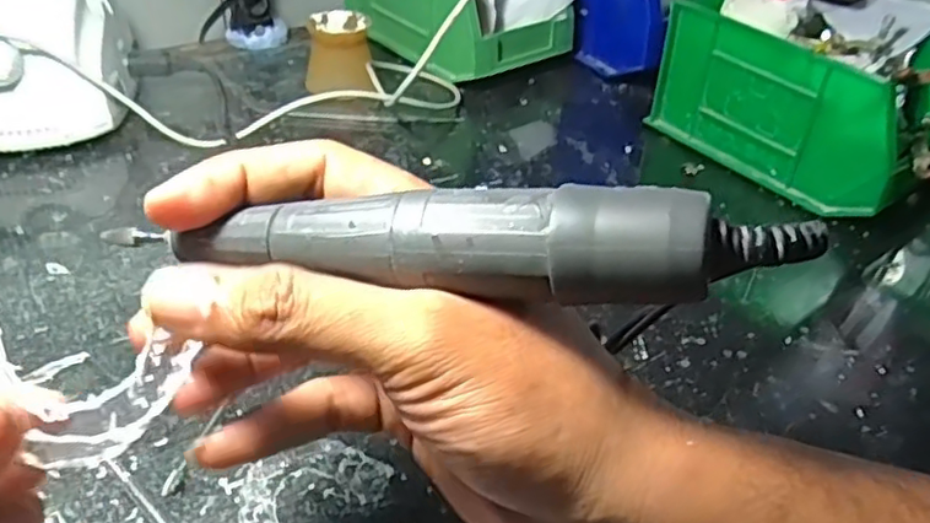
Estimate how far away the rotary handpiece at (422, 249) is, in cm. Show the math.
Opposite edges: (110, 240), (828, 240)
Actual size ≈ 17.8 cm
Size in pixels = 828 − 110 = 718 px
Focal length ≈ 740 px
Distance from the camera = focal length × actual size / size in pixels = 740 × 17.8 / 718 = 18.3 cm
